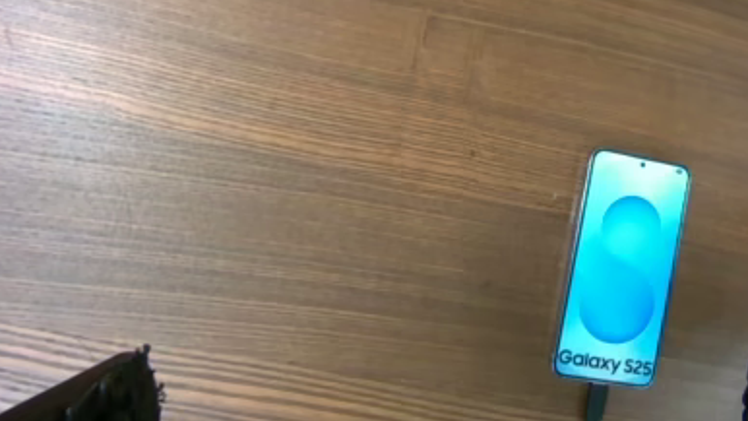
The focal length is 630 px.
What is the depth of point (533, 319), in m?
0.397
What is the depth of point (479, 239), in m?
0.389
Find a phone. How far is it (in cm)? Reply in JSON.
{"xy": [632, 200], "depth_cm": 40.2}
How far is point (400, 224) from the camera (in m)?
0.380
